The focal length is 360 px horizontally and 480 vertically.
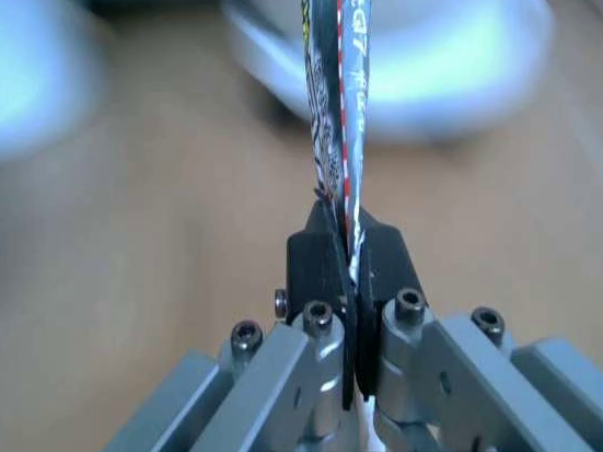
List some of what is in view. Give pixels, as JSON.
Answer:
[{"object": "wrapper", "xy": [335, 84]}]

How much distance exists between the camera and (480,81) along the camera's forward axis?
0.391m

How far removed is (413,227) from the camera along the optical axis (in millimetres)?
447

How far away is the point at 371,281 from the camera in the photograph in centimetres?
10.1

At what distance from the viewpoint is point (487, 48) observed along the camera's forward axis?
0.367 m

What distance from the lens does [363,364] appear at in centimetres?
9.9

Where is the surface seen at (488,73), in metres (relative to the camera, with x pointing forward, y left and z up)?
(0.385, -0.206, 0.125)

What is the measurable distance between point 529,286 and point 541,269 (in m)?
0.026

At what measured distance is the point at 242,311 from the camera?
0.406m

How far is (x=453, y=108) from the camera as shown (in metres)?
0.413

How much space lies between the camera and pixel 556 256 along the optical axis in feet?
1.279

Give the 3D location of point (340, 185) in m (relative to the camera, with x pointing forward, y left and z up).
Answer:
(0.117, -0.013, 0.010)
